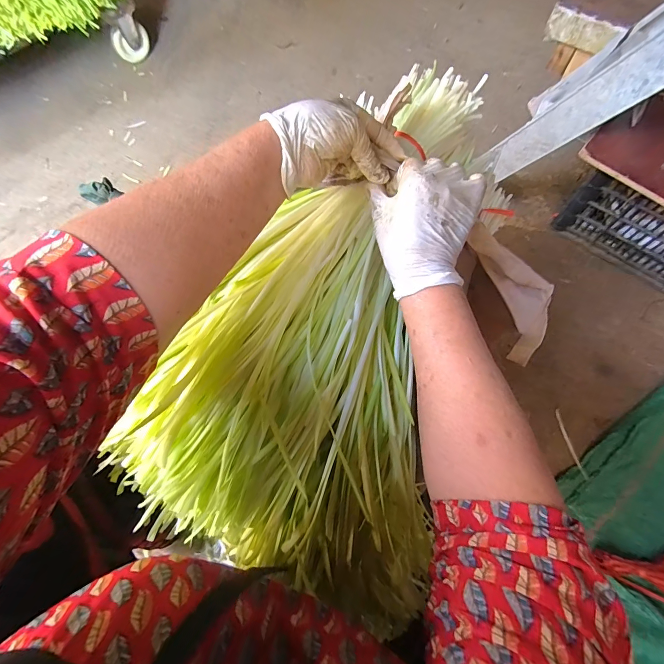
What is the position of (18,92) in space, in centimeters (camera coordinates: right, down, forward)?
(-95.1, -72.7, 104.8)

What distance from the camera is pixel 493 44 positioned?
1.226 m

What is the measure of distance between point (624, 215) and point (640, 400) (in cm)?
42.2

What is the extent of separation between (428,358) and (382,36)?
1.483 meters

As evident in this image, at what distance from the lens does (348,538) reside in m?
0.306

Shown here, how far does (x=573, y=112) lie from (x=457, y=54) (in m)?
0.805

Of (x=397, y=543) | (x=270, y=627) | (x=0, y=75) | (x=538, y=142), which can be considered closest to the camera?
(x=270, y=627)

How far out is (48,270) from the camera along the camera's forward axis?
17.9cm

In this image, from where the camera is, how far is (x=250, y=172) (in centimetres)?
25.2

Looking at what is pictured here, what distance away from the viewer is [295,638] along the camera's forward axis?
0.704 feet

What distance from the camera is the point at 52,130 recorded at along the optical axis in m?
1.175

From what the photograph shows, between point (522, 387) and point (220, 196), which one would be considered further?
point (522, 387)

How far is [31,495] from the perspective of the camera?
145 mm

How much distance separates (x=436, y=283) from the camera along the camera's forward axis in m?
0.282

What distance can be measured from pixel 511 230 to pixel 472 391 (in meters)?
0.825

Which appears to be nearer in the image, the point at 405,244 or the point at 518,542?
the point at 518,542

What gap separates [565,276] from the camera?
2.806 ft

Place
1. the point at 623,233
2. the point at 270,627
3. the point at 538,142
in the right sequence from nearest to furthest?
the point at 270,627
the point at 538,142
the point at 623,233

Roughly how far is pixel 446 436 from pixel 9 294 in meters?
0.276

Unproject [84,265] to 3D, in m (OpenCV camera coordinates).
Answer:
(-0.134, -0.036, 0.187)

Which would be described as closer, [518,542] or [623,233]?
[518,542]

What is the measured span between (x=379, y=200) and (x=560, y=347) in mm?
698

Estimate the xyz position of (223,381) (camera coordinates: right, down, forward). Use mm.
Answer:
(-93, 43, 298)
